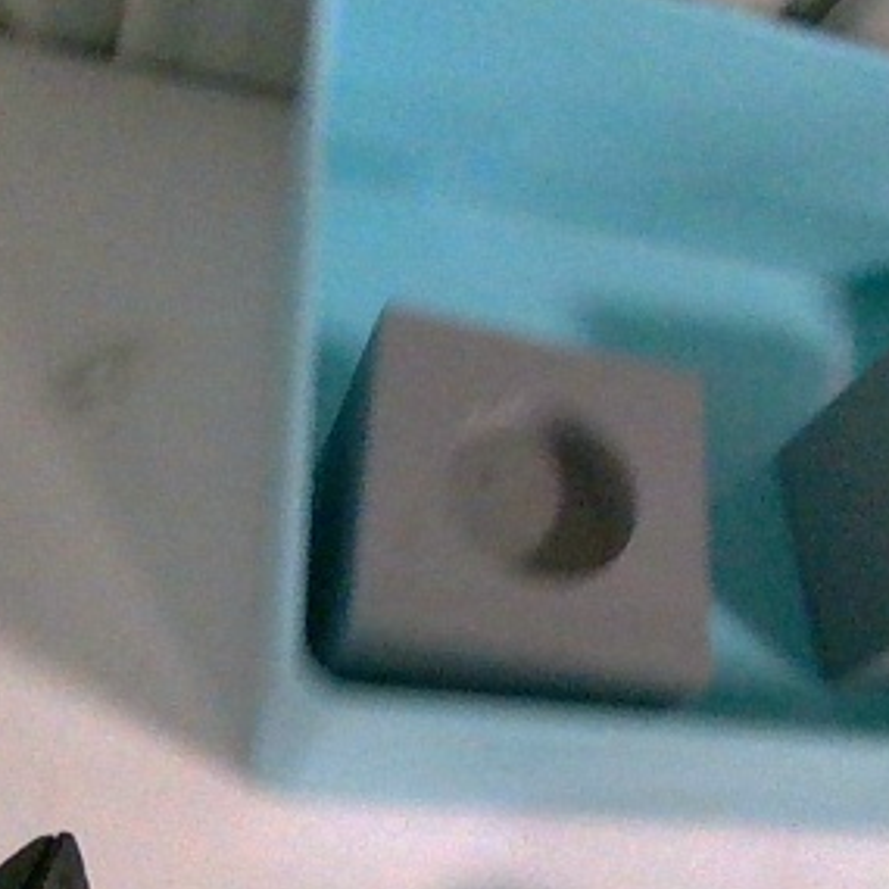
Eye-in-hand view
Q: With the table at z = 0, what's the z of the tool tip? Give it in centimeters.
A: 24.0
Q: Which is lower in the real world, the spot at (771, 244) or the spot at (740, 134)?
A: spot at (771, 244)
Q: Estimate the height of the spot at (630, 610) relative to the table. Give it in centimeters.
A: 8.3
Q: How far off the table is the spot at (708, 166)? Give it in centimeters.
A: 4.6
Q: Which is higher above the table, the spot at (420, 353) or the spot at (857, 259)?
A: spot at (420, 353)
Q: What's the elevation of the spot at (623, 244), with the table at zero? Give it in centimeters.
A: 0.0
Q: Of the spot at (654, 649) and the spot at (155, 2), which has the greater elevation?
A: spot at (654, 649)
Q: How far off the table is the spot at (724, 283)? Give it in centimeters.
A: 0.0
